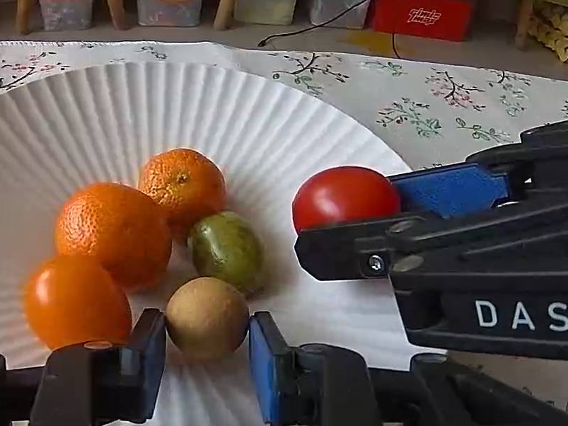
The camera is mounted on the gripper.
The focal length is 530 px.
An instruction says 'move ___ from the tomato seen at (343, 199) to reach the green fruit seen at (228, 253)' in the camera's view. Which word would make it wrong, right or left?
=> right
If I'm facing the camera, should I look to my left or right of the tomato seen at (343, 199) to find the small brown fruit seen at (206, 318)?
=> right
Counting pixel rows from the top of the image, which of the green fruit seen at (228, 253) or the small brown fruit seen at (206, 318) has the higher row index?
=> the small brown fruit
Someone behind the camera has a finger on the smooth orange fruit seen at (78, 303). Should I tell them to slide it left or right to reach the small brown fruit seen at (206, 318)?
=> right
